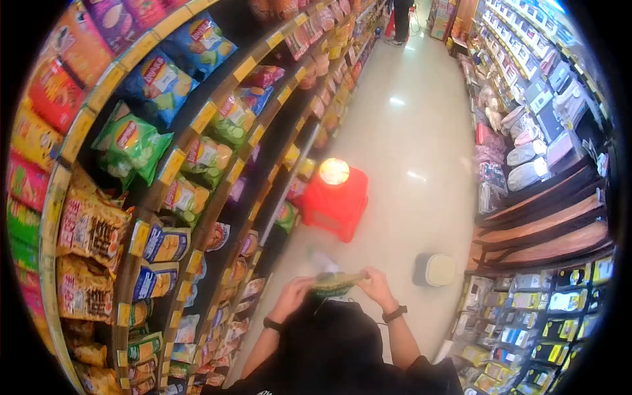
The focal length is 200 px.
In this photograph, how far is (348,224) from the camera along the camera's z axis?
1.180 meters

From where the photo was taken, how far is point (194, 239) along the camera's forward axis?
1.848ft

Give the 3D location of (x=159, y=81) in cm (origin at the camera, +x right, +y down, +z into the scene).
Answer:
(-37.9, -27.2, 32.6)

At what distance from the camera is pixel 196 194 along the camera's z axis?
53.5 cm

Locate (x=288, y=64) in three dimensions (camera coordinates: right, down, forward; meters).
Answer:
(-0.119, -0.586, 0.780)

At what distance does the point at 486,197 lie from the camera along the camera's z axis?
1.259 m

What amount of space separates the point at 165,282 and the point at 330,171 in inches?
33.41

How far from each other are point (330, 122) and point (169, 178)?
1.354 meters

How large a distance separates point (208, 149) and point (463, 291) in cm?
189.2

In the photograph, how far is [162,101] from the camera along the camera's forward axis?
0.352 m

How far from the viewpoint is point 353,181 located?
40.68 inches

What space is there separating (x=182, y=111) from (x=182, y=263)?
592 mm

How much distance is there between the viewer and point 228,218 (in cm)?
84.3

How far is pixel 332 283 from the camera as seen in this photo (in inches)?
21.06

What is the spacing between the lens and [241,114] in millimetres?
593

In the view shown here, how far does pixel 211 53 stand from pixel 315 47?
654mm

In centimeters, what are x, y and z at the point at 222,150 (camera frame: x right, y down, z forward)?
(-29.4, -13.8, 59.4)

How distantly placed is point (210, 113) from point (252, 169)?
0.480m
